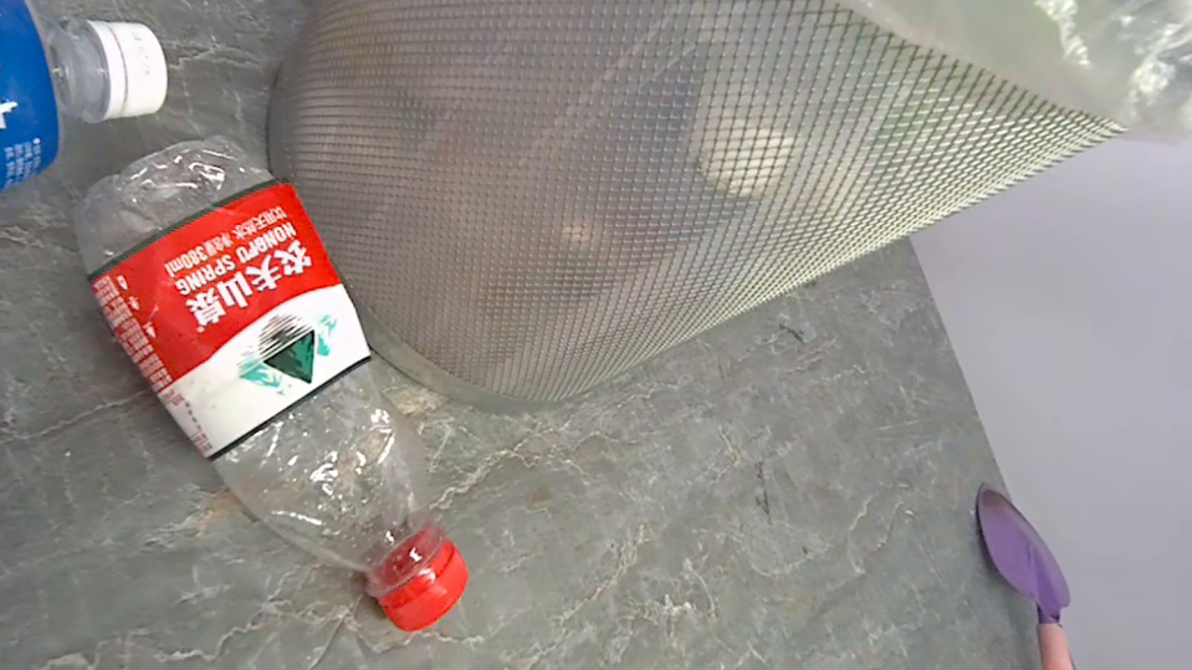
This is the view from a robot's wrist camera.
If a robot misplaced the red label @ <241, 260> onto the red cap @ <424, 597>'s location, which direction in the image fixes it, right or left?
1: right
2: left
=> 2
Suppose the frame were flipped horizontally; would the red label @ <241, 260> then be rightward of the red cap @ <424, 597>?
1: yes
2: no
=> 1
